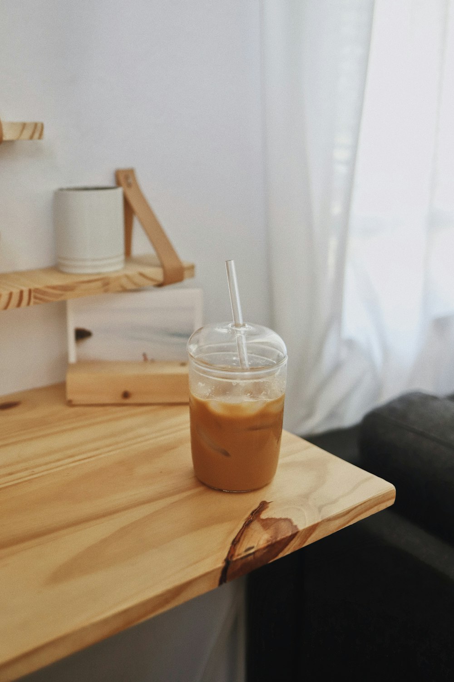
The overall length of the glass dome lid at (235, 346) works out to 8.9 cm.
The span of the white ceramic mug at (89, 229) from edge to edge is 8.8 cm.
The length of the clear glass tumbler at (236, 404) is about 14.5 cm.
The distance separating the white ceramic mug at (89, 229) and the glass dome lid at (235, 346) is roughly 21.7 cm.
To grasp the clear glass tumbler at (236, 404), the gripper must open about 8.1 cm.
